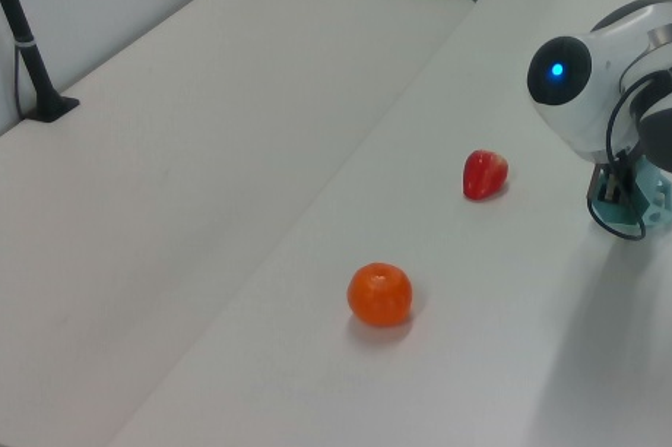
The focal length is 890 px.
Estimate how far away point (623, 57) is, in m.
0.842
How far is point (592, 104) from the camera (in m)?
0.849
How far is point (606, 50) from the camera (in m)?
0.837
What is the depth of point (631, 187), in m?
1.102
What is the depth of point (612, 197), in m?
1.059
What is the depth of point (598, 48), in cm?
83.6
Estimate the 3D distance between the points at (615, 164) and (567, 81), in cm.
20.5
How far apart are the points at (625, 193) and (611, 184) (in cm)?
5.1
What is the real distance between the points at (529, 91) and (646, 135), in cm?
12.0
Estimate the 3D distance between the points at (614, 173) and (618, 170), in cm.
1.1
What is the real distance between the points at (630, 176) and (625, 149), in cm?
11.9
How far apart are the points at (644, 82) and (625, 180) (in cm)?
26.7
